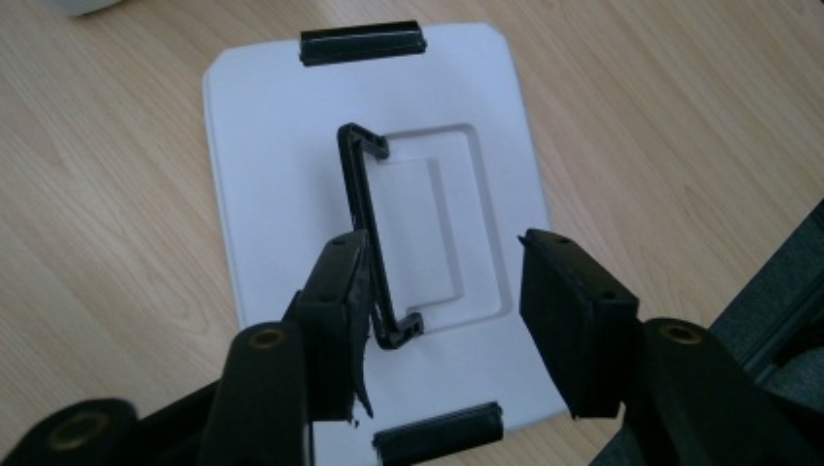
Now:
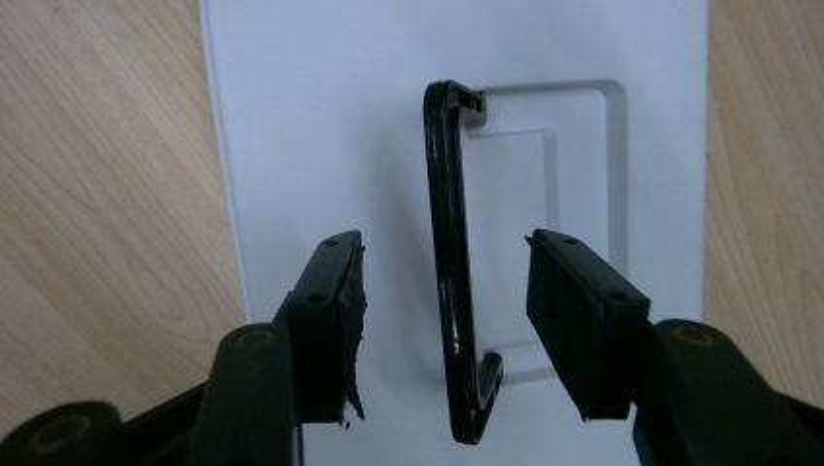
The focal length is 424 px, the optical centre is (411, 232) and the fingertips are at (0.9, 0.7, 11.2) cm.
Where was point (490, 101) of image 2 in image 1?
[391, 143]
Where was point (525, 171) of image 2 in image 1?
[420, 186]
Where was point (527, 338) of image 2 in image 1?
[436, 299]
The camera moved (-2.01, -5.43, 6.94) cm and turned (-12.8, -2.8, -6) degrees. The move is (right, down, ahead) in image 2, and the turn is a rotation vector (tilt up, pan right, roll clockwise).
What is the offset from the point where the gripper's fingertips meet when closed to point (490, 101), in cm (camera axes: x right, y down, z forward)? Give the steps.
In image 1: (391, 143)
Lens distortion: small
Without the rotation = (391, 143) rotated by (12.8, 2.8, 6) degrees = (426, 37)
Shift in x = 426 - 490 = -64 px
Pixels from centre = 426 - 411 = 15 px
Depth = (focal length * move right - pixels from centre * move ahead) / shift = (424 * (-2.01) - 15 * 6.94) / (-64) = (-852.24 - 104.1) / (-64) = -956.34 / (-64) = 14.9 cm
Right of the camera = (x - centre x) * depth / focal length = (490 - 411) * 14.9 / 424 = 2.8 cm
Down from the camera = (y - centre y) * depth / focal length = (101 - 232) * 14.9 / 424 = -4.6 cm
From the fingertips = (right, down, depth) - fingertips = (2.8, -4.6, 14.9) - (0.9, 0.7, 11.2) = (1.9, -5.3, 3.7) cm
Between the fingers? no
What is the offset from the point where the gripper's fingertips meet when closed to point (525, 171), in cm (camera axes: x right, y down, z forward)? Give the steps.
In image 1: (420, 186)
Lens distortion: small
Without the rotation = (420, 186) rotated by (12.8, 2.8, 6) degrees = (452, 88)
Shift in y = 88 - 171 = -83 px
Pixels from centre = 88 - 232 = -144 px
Depth = (focal length * move down - pixels from centre * move ahead) / shift = (424 * (-5.43) - (-144) * 6.94) / (-83) = (-2302.32 - (-999.36)) / (-83) = -1302.96 / (-83) = 15.7 cm
Right of the camera = (x - centre x) * depth / focal length = (525 - 411) * 15.7 / 424 = 4.2 cm
Down from the camera = (y - centre y) * depth / focal length = (171 - 232) * 15.7 / 424 = -2.3 cm
From the fingertips = (right, down, depth) - fingertips = (4.2, -2.3, 15.7) - (0.9, 0.7, 11.2) = (3.3, -3.0, 4.5) cm
Between the fingers? no
